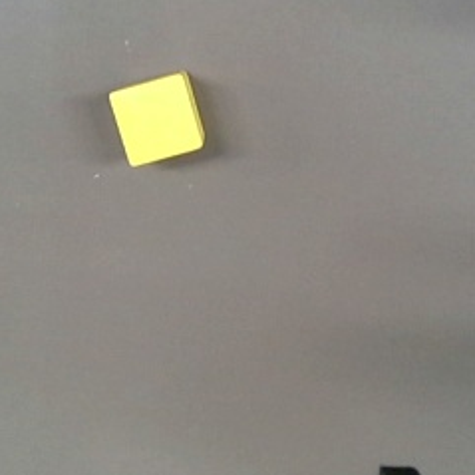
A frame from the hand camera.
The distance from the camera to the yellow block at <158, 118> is 0.492 m.
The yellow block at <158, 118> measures 0.051 m across.
